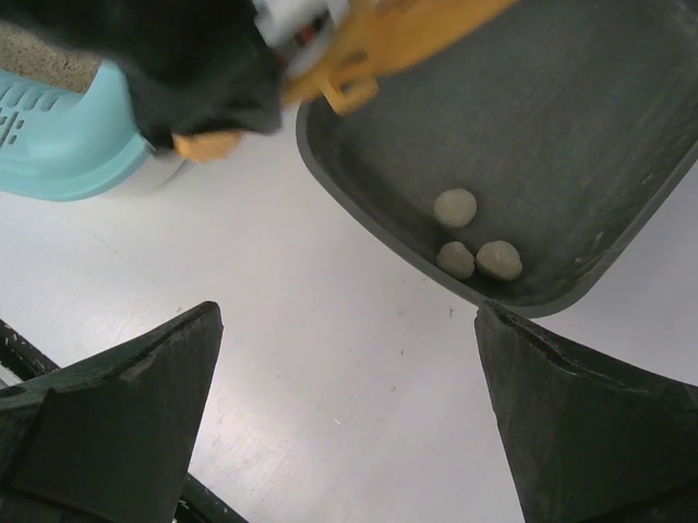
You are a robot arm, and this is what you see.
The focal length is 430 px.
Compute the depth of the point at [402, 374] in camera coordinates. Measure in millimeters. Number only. 352
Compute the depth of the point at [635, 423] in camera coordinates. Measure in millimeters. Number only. 67
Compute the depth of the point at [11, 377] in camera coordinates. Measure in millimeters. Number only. 380
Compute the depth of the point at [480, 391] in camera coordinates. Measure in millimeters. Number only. 345
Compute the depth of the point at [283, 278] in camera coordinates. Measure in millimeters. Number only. 372
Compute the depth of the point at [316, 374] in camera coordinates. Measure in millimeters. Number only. 358
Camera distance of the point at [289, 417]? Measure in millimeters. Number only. 354
